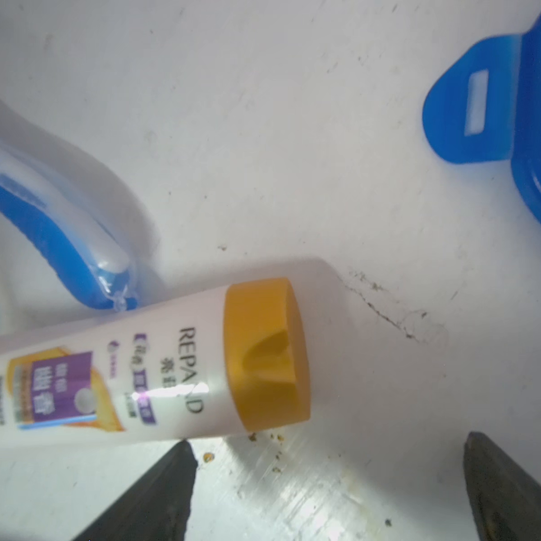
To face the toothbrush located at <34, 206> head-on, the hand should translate 99 millimeters to the left and 63 millimeters up.
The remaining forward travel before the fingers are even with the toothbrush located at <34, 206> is 43 millimeters.
